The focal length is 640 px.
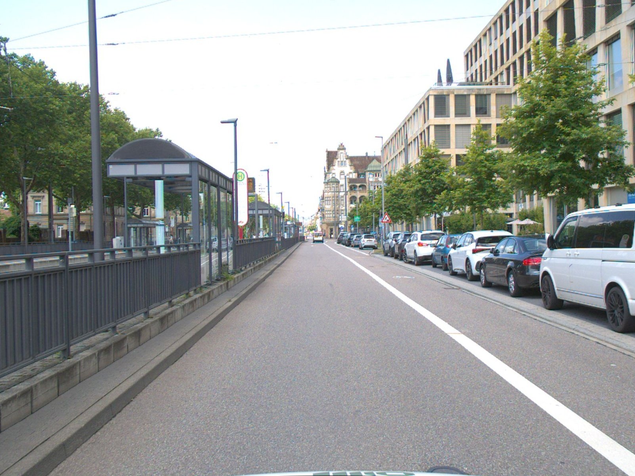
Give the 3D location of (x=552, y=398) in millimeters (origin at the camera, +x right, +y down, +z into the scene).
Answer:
(2245, 1469, 6094)

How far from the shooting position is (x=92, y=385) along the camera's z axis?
6.05 m

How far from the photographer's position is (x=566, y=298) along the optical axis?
12.3 m

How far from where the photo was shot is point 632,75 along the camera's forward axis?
42.3 ft

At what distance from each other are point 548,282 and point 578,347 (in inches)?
176

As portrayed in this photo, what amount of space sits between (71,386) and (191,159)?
7.87 meters

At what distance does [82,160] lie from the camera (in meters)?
56.7

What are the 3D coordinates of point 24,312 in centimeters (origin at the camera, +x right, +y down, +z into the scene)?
(-234, 57, 516)

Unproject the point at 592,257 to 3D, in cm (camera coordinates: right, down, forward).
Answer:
(475, 32, 1098)

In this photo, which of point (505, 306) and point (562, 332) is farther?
point (505, 306)

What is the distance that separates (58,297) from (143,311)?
9.36 feet

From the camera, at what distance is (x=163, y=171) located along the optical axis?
13.1m

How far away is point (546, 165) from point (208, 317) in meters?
15.2

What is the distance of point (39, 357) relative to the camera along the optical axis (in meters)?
5.38

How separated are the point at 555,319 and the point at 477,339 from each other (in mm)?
2973

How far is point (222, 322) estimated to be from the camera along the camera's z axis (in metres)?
11.3

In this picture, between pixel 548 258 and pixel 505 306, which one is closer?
pixel 548 258

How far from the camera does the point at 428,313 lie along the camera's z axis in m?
12.7

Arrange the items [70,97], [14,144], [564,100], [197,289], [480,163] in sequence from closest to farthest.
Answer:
1. [197,289]
2. [564,100]
3. [480,163]
4. [14,144]
5. [70,97]

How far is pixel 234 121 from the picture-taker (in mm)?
20470

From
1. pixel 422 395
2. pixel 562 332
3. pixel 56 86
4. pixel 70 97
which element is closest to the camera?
pixel 422 395

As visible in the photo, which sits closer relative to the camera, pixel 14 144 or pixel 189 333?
pixel 189 333

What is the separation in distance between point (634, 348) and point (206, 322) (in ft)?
21.0
